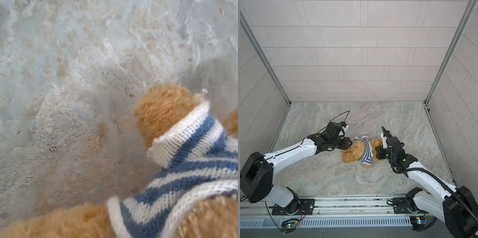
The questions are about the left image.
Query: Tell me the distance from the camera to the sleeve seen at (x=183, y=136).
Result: 0.123 meters
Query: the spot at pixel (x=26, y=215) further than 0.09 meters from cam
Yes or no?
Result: Yes
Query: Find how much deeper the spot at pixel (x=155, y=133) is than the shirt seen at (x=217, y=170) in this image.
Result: 0.050 meters
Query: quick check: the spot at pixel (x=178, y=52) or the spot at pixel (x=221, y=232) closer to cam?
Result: The spot at pixel (x=221, y=232)
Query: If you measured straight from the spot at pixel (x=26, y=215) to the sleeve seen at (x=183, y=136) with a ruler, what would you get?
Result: 0.129 meters
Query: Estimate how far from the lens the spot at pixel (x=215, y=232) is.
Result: 0.073 meters
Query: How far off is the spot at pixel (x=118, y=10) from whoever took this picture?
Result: 0.215 meters
